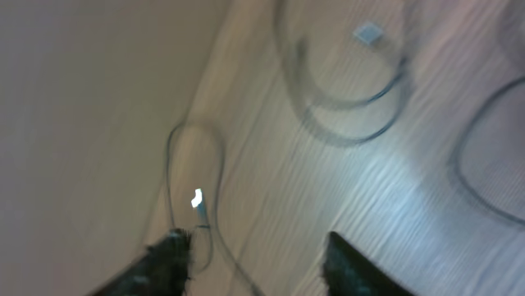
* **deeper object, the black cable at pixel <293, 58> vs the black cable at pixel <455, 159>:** the black cable at pixel <293, 58>
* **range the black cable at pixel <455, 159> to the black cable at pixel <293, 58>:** 28 cm
